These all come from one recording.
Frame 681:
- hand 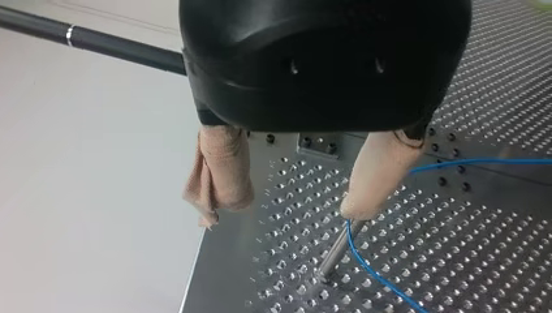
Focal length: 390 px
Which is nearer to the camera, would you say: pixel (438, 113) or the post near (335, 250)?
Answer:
the post near (335, 250)
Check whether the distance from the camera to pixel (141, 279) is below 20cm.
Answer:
no
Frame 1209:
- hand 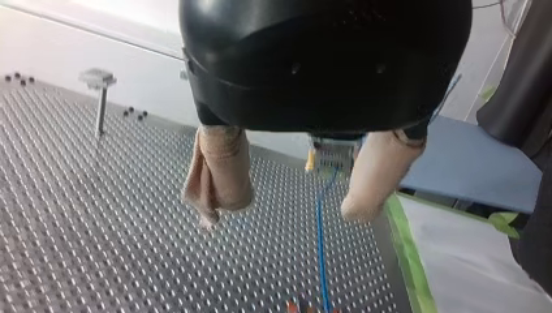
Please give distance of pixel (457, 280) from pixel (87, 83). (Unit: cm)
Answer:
67.8cm
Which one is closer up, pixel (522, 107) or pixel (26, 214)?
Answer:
pixel (26, 214)
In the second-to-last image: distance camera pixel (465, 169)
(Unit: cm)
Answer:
50.3cm
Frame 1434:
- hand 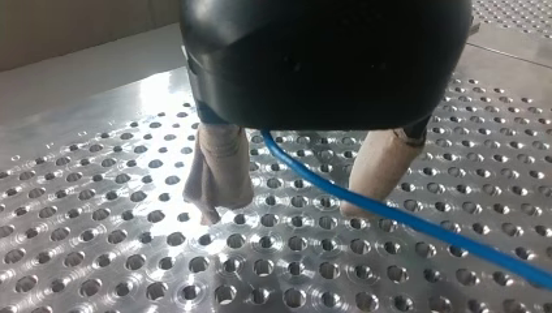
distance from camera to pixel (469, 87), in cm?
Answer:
29.6cm
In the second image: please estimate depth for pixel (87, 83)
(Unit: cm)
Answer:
63.6cm
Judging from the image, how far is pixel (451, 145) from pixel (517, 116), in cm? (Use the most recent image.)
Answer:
6.2cm
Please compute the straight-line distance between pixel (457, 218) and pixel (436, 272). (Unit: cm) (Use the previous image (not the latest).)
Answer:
26.6cm
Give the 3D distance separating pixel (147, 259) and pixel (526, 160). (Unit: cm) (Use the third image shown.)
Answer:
21.2cm
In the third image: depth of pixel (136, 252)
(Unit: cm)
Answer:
18.0cm
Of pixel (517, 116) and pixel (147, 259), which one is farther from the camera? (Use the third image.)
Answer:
pixel (517, 116)
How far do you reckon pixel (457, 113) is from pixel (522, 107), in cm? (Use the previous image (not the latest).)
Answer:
32.3cm
